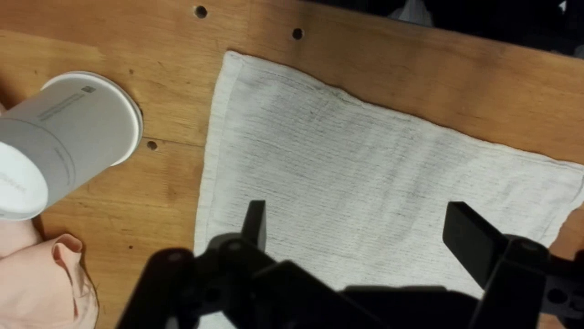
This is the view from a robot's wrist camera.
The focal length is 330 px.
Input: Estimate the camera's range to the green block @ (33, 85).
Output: Green block not visible
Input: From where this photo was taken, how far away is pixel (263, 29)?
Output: Approximately 277 mm
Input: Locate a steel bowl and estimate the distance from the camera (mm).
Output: Not in frame
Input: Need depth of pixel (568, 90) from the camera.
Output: Approximately 303 mm
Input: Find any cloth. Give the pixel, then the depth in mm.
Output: (341, 151), 330 mm
